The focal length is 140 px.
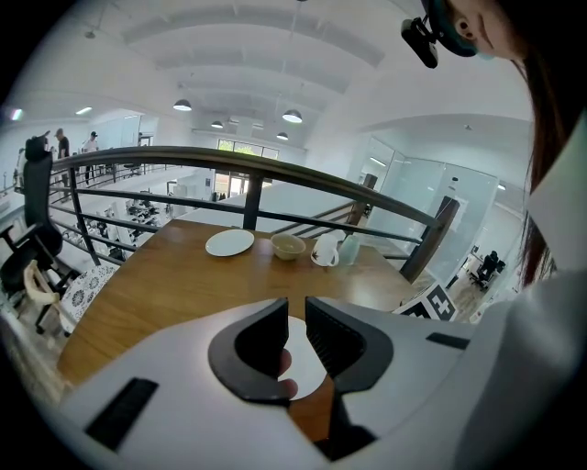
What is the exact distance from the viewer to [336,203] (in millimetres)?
2332

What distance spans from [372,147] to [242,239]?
4.107 metres

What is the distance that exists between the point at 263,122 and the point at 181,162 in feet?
17.049

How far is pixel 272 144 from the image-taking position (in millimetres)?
4727

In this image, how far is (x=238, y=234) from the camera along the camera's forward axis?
1.553 feet

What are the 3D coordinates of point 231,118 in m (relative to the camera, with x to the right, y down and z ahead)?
(-2.239, -3.993, 3.755)

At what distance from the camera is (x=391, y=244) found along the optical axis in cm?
328.8

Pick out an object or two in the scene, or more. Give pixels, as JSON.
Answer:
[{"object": "plate", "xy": [306, 367]}]

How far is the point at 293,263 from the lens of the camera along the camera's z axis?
0.437m

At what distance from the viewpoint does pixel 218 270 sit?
0.327 meters

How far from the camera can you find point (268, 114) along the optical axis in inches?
149.00

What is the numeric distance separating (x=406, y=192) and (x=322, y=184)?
4138 mm

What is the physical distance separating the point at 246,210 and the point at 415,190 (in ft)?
14.255

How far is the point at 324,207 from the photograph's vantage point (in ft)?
7.538

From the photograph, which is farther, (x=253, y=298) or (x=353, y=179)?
(x=353, y=179)

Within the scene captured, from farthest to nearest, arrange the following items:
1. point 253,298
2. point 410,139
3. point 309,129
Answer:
1. point 309,129
2. point 410,139
3. point 253,298

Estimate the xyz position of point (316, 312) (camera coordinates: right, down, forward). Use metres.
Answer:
(0.015, 0.057, 0.091)

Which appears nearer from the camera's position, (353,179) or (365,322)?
(365,322)
